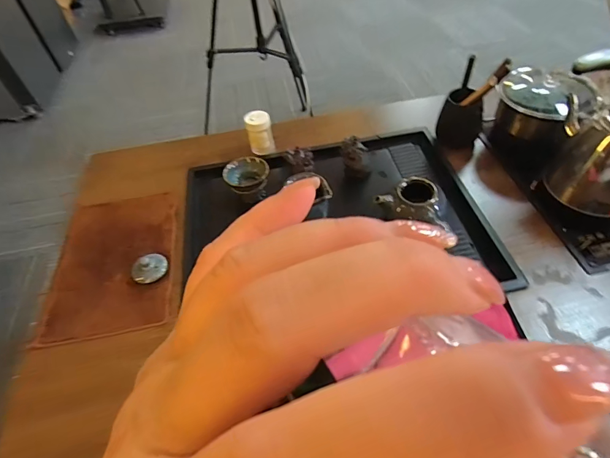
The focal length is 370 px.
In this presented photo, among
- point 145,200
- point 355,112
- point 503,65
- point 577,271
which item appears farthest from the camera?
point 355,112

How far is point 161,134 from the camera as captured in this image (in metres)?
1.925

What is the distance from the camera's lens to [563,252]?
0.534m

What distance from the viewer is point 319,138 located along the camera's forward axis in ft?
2.721

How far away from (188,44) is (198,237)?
6.513ft

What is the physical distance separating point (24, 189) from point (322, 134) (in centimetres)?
147.2

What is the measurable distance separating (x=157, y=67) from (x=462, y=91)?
1.980 meters

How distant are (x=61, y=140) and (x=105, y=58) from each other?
2.580ft

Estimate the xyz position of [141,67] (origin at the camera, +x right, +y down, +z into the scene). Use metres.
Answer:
(-0.928, -0.923, 2.177)

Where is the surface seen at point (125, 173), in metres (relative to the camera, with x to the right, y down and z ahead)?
(-0.340, -0.106, 0.728)

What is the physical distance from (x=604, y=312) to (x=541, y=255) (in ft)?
0.334

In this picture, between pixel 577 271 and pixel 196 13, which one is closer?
pixel 577 271

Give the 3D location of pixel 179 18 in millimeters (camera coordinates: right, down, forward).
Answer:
(-812, -1367, 2463)

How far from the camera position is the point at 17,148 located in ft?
5.675

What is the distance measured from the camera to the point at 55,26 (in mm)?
2230

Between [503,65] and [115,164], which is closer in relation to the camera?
[503,65]

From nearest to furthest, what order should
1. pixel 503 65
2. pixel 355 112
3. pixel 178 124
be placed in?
pixel 503 65
pixel 355 112
pixel 178 124

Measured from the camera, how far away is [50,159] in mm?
1739

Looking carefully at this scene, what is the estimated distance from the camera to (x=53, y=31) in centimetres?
218.9

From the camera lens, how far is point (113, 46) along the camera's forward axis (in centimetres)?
244.4

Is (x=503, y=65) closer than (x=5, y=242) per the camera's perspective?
Yes

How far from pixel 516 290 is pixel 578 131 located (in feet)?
0.869

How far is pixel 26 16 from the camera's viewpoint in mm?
1936
